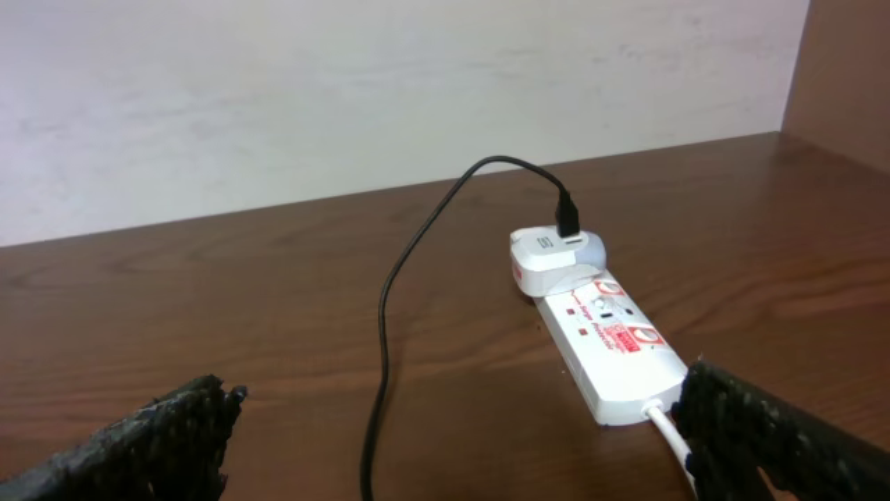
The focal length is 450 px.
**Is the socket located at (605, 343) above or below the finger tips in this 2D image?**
Above.

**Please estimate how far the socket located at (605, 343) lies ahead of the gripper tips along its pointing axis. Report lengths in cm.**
Approximately 17 cm.

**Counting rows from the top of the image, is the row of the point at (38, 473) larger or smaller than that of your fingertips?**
Larger.

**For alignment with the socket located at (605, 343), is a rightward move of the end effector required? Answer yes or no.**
Yes

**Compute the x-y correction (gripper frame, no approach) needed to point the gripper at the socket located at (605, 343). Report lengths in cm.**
11 cm right; 11 cm down.

